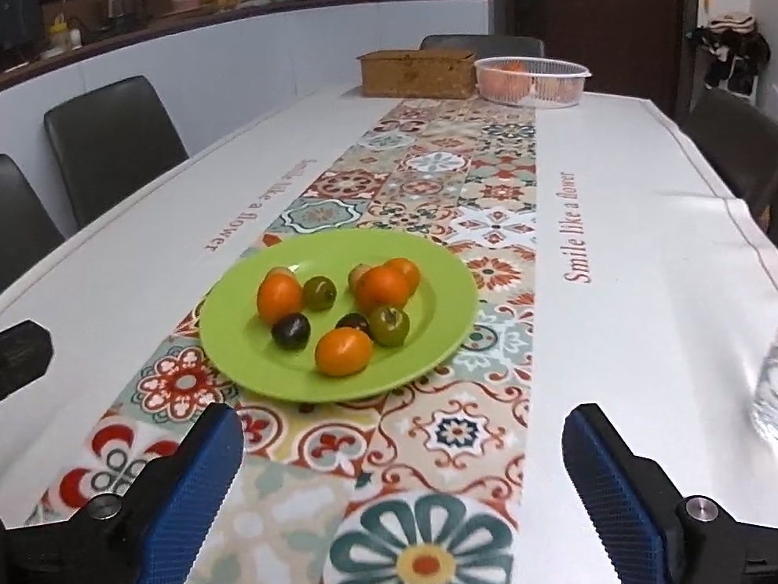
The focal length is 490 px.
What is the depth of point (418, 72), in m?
1.00
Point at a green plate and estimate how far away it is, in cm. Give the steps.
Position in the image: (441, 311)
Endpoints: (200, 335), (476, 295)
Size in pixels = sqrt((476 - 200)^2 + (335 - 295)^2) = 279 px
Actual size ≈ 21.0 cm
Distance = focal length * actual size / size in pixels = 490 * 21.0 / 279 = 36.9 cm
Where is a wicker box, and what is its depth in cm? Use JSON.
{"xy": [389, 73], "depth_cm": 102.2}
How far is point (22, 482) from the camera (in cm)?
23.3
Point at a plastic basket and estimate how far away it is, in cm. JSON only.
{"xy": [506, 80], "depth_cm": 94.3}
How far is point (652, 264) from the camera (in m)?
0.42
